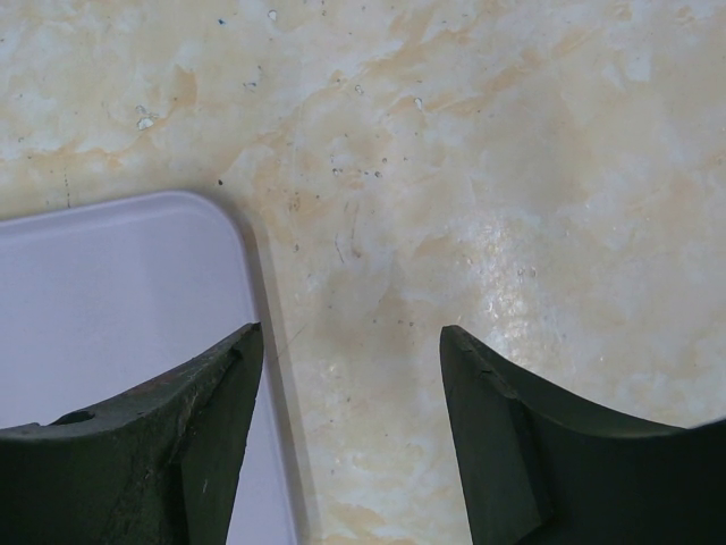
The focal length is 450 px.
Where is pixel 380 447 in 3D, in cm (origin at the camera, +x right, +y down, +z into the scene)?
(0.9, 8.7, 22.6)

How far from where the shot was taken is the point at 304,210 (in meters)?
0.222

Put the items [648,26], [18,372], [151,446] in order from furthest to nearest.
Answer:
[18,372]
[648,26]
[151,446]

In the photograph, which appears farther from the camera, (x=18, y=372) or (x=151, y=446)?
(x=18, y=372)

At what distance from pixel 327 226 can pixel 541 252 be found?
4.15 inches

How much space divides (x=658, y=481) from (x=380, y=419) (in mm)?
183

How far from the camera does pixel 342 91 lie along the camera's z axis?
0.217 m

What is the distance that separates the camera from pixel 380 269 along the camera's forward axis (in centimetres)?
22.1

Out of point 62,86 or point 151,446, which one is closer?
point 151,446

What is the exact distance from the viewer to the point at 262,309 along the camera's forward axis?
0.226 metres

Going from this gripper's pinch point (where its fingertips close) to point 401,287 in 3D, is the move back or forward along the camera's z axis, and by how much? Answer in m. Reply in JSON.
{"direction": "forward", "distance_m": 0.072}

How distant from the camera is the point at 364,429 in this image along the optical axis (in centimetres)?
22.6

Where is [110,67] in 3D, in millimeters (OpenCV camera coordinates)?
(-128, -106, 223)

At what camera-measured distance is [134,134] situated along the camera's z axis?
8.84 inches

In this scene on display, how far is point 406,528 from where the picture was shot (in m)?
0.227

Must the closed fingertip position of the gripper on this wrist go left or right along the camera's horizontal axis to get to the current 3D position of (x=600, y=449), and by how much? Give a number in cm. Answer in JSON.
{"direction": "right", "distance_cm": 3.4}

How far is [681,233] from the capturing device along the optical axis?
21.0cm

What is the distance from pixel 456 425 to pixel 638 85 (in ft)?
0.609

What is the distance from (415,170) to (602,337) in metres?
0.123

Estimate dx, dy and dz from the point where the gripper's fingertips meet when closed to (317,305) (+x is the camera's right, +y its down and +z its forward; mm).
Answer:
(-19, -5, 75)

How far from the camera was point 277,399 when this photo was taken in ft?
0.747

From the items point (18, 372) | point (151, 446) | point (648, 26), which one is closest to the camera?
point (151, 446)

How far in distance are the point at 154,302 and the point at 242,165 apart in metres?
0.083

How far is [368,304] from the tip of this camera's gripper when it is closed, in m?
0.074

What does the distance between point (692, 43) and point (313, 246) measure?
202 millimetres

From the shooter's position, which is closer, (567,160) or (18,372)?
(567,160)

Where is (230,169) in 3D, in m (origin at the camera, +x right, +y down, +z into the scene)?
(-0.066, -0.053, 0.223)
